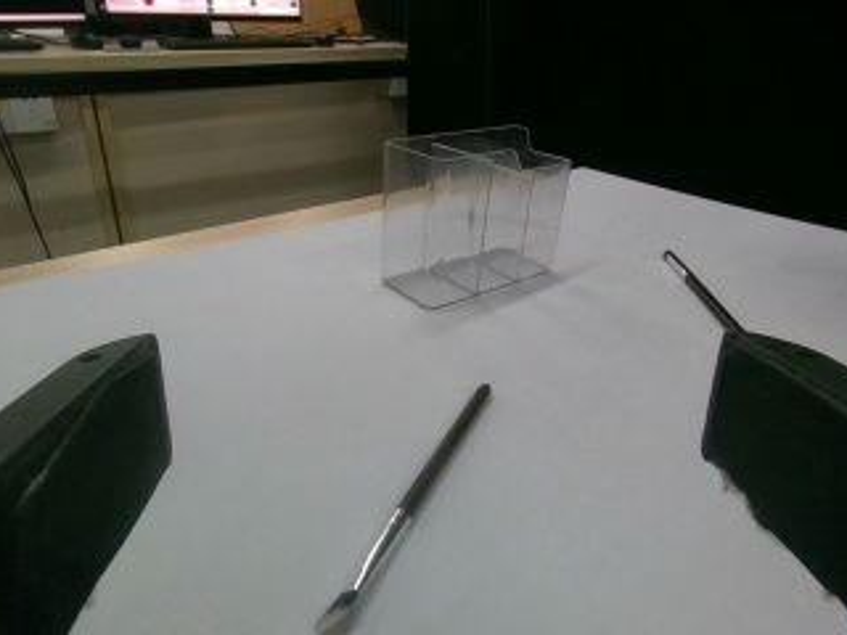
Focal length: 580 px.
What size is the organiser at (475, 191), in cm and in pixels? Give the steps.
Real span ~ 12.3 cm
Edges: (476, 130), (476, 295)
Apparent span = 295 - 130 = 165 px
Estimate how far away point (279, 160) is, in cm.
167.0
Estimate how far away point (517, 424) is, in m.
0.281
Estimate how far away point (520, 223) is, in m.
0.397
